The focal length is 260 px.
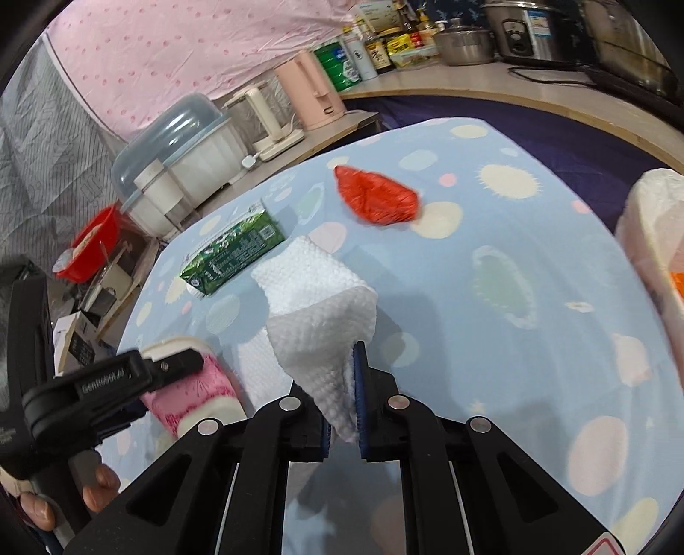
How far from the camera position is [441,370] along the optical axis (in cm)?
14.0

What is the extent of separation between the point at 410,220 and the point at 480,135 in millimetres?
192

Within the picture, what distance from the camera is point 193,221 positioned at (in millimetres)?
590

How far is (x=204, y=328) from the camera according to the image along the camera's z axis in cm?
25.0

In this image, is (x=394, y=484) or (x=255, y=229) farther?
(x=255, y=229)

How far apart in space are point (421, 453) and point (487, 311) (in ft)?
0.395

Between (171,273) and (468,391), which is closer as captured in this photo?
(468,391)

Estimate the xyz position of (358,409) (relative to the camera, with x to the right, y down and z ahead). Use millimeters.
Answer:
(5, 39, 79)

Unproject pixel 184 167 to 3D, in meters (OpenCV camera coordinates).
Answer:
(-0.407, -0.308, 0.540)

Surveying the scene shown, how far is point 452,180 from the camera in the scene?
0.233 meters

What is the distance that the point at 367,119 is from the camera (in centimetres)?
57.8

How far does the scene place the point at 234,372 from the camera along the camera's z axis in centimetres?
19.8

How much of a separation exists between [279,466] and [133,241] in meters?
1.005

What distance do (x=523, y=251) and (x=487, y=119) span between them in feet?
1.423

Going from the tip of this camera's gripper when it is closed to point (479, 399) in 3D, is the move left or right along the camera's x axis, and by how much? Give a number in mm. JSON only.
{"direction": "right", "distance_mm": 72}

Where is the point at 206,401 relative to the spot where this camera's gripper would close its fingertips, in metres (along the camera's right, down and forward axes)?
(-0.094, 0.041, 0.021)

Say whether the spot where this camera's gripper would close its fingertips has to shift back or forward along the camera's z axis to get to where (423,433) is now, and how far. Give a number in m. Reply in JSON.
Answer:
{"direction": "back", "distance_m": 0.066}

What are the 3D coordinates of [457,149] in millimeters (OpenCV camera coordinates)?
(136, -166, 267)

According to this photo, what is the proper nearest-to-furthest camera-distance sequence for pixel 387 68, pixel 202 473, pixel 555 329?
pixel 202 473, pixel 555 329, pixel 387 68

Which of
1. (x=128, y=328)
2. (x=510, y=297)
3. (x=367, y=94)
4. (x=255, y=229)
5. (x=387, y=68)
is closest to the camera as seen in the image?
(x=510, y=297)

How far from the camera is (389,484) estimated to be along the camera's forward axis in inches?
4.37

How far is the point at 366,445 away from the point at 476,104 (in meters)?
0.576

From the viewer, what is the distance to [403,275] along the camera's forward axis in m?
0.192

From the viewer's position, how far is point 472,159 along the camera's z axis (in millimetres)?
245

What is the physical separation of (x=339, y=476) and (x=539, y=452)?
111 mm

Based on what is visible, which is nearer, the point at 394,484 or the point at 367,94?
the point at 394,484

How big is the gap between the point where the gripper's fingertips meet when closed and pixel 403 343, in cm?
4.8
